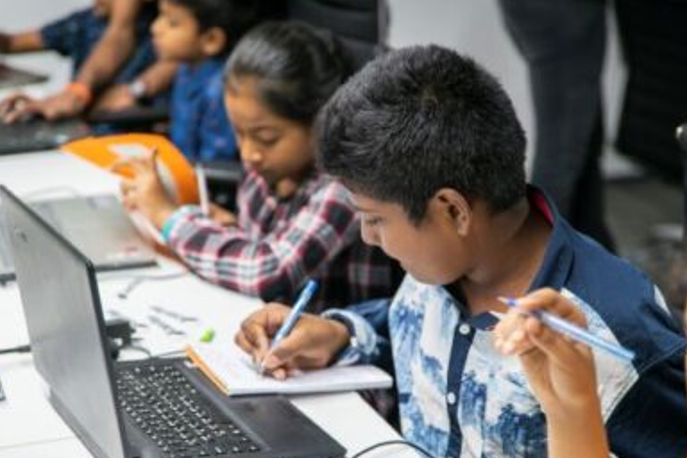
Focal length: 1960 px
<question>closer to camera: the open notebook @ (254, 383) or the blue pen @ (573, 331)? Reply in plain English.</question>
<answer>It looks like the blue pen is nearer.</answer>
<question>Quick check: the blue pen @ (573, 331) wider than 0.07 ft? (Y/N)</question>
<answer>N</answer>
